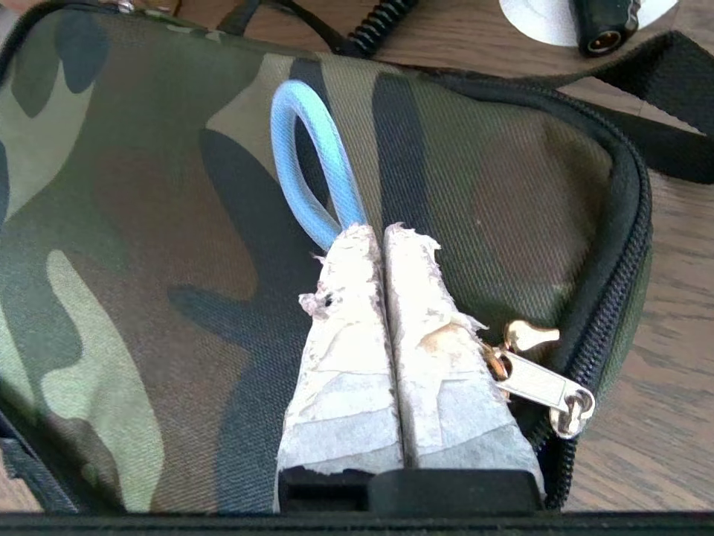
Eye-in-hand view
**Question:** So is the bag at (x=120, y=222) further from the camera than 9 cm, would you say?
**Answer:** yes

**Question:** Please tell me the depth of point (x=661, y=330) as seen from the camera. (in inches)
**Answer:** 10.4 in

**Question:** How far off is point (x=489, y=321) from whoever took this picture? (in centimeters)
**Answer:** 13.5 cm

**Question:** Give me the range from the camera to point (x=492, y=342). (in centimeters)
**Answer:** 13.4 cm

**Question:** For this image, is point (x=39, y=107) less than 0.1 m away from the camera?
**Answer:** no

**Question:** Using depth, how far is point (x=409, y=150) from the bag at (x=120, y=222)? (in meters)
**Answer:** 0.120 m

